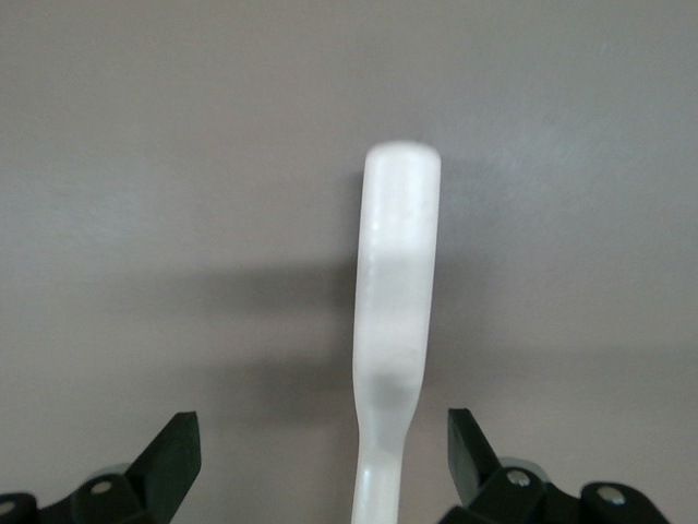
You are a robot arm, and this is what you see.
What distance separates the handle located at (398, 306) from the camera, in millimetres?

The camera is 194 millimetres from the handle located at (398, 306).

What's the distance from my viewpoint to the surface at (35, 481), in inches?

Looks like 12.1 inches.

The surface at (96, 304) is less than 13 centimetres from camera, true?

no

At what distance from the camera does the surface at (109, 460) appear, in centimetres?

I'd estimate 29.6 centimetres.

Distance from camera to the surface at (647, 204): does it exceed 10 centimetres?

yes

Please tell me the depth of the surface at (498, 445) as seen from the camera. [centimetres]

Close to 25.8 centimetres.

